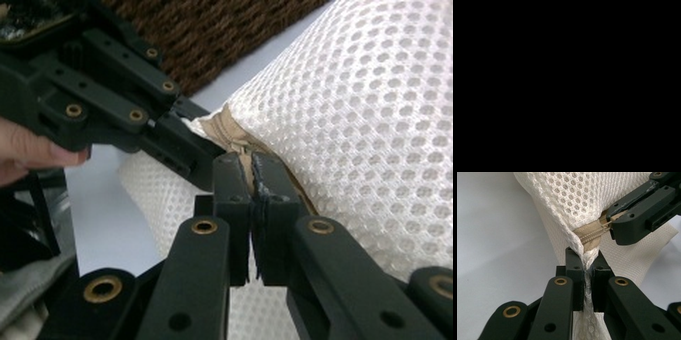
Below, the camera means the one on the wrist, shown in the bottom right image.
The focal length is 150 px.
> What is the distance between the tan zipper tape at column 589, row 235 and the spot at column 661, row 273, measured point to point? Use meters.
roughly 0.195 meters
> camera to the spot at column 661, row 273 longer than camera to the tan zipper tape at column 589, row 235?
yep
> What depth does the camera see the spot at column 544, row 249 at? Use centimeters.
roughly 17.0 centimeters
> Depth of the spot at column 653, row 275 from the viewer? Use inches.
roughly 8.8 inches
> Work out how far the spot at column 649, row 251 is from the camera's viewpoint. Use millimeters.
roughly 239 millimeters
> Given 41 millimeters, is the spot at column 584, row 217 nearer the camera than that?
nope
